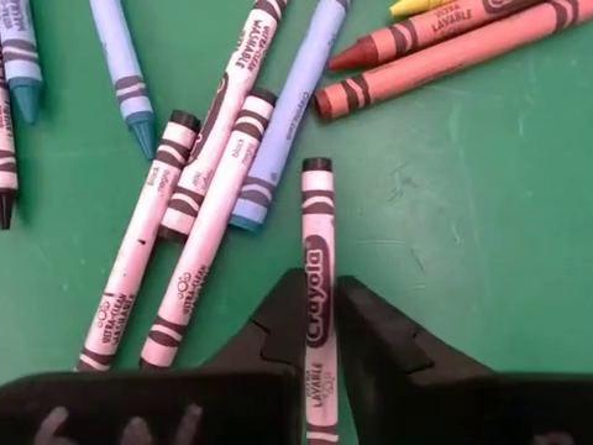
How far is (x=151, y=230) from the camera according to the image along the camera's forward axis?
0.11 meters

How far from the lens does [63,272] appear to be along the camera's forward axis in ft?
0.39

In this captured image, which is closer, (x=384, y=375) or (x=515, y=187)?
(x=384, y=375)

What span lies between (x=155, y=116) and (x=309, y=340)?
0.268 feet

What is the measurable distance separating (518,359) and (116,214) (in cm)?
12.7

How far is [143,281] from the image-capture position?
119 mm

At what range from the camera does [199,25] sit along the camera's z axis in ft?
0.42

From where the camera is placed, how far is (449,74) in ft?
0.42

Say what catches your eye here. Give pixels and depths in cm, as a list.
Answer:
- white paper-wrapped crayon (318, 266): 10.6 cm

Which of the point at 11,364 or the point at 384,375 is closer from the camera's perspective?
the point at 384,375

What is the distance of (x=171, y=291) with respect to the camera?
0.11 meters

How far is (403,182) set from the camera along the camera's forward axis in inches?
4.90

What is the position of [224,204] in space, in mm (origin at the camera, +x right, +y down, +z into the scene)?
(-20, -5, 113)

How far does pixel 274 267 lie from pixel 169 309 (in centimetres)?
3.2

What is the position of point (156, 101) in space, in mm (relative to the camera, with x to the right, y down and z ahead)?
(-44, -38, 125)

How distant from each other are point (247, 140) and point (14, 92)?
0.07 metres

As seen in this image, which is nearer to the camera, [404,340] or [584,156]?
[404,340]

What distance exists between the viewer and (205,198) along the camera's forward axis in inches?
4.49
